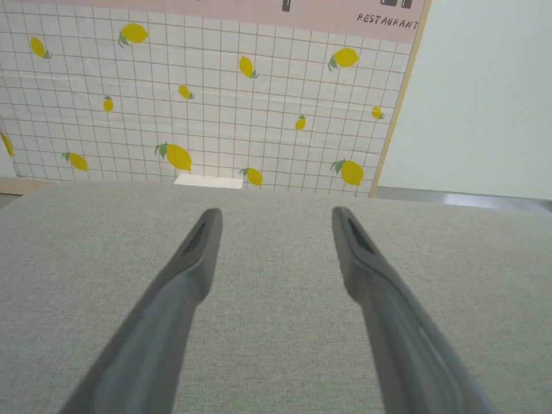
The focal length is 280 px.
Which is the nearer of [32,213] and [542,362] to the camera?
[542,362]

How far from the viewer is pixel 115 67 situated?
76.9 centimetres

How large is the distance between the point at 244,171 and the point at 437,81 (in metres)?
0.763

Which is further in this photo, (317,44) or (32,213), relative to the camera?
(317,44)

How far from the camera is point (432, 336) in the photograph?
62 mm

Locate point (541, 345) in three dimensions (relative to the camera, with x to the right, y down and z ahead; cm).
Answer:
(23.1, 12.1, 24.4)

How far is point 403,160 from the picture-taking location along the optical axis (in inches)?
45.12

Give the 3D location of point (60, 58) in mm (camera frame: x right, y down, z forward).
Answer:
(-616, -426, 747)

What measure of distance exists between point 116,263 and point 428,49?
1120 millimetres

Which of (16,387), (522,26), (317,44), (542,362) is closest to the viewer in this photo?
(16,387)

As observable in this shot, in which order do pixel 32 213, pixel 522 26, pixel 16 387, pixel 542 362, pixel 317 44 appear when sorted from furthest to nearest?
pixel 522 26 → pixel 317 44 → pixel 32 213 → pixel 542 362 → pixel 16 387

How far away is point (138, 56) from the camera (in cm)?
75.8

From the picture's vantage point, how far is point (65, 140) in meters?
0.880

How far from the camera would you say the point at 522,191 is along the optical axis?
1.254 meters

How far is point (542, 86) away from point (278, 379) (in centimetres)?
141.0

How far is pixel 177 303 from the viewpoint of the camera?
0.072m

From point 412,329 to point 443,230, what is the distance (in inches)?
15.16

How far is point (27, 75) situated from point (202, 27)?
54.6cm

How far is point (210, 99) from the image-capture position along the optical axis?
82.9 centimetres

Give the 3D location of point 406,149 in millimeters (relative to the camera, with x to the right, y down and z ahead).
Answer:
(519, -232, 1123)

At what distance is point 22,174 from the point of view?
94.0 cm

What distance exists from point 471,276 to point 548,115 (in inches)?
48.42

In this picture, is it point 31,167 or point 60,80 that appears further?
point 31,167
